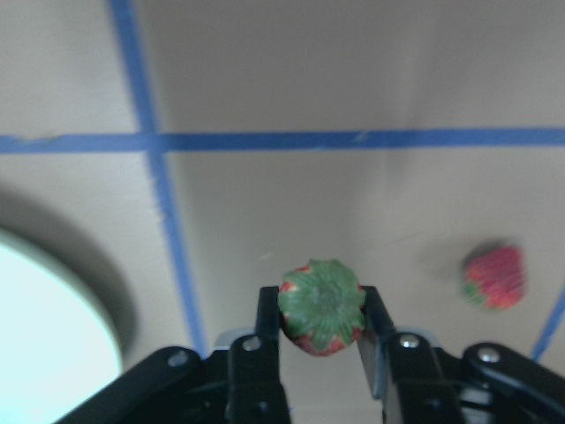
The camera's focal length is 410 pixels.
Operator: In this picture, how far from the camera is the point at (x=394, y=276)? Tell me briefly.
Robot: The point at (x=394, y=276) sits 9.6 in from the camera.
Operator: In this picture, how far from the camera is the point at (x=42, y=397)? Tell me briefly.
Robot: The point at (x=42, y=397) sits 10.8 in from the camera.
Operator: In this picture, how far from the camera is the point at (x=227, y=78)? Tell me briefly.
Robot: The point at (x=227, y=78) sits 7.1 in from the camera.
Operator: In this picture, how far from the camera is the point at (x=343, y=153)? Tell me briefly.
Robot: The point at (x=343, y=153) sits 7.9 in from the camera.
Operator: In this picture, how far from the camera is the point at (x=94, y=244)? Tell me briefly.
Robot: The point at (x=94, y=244) sits 8.7 in from the camera.
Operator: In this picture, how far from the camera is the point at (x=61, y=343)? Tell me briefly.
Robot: The point at (x=61, y=343) sits 10.0 in from the camera.
